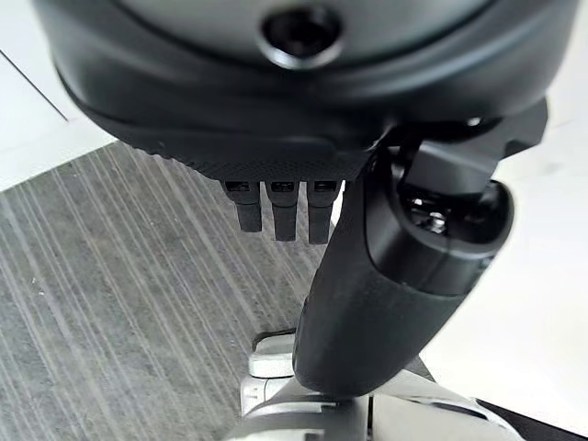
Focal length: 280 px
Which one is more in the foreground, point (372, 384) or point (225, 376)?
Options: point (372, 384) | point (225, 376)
point (372, 384)
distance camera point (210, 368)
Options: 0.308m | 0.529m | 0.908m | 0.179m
0.529m
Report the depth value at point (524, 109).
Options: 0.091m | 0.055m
0.055m
